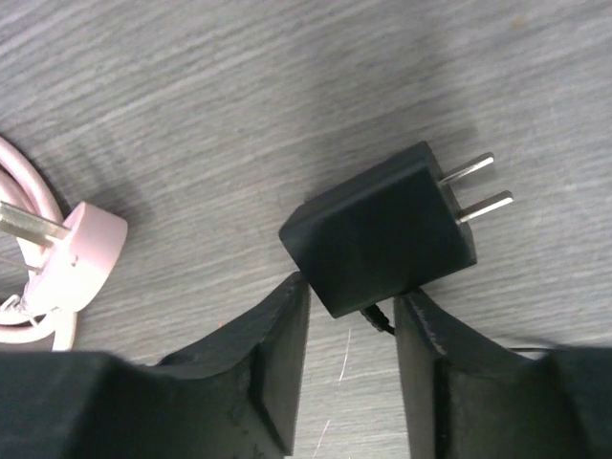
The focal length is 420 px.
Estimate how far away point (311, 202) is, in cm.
13.5
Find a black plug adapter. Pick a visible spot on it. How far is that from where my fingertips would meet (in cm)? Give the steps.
Where the fingertips would meet: at (349, 284), depth ≈ 14.9 cm
Black plug adapter: at (376, 238), depth ≈ 12.0 cm
Forward = object depth - fingertip depth = 12.0 - 14.9 = -2.9 cm
Right of the fingertips ≈ 0.8 cm
Down from the fingertips ≈ -1.7 cm
Straight-line distance = sqrt(forward^2 + right^2 + down^2) = sqrt((-2.9)^2 + 0.8^2 + (-1.7)^2) = 3.5 cm
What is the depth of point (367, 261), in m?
0.124
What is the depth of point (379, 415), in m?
0.179
